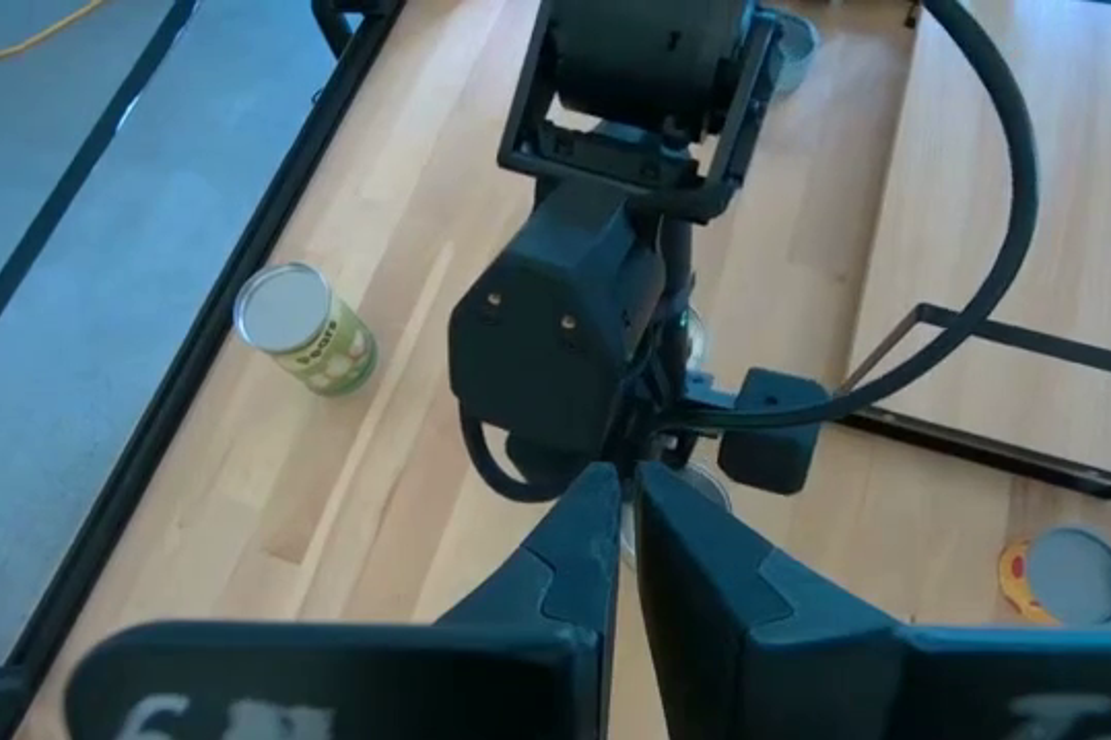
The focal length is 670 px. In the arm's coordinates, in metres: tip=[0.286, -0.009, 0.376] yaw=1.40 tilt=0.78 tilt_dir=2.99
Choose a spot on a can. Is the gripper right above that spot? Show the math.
Can: at (297, 322)
Spot straight below the gripper: (589, 638)
Offset right in the image ≈ -0.196 m
Offset up in the image ≈ 0.196 m
Image right, in the arm's axes = (cos(yaw), sin(yaw)) = (cos(1.40), sin(1.40)) = (0.170, 0.985)
Image up, in the arm's axes = (-sin(yaw), cos(yaw)) = (-0.985, 0.170)
Move = offset right * image right + offset up * image up = -0.196 * (0.170, 0.985) + 0.196 * (-0.985, 0.170) = (-0.226, -0.160) m
Goal = tip + move = (0.286, -0.009) + (-0.226, -0.160) = (0.060, -0.169) m
Distance to move = sqrt((-0.226)^2 + (-0.160)^2) = 0.277 m
Lined up (within 0.02 m)? 0.277 >= 0.02, so no
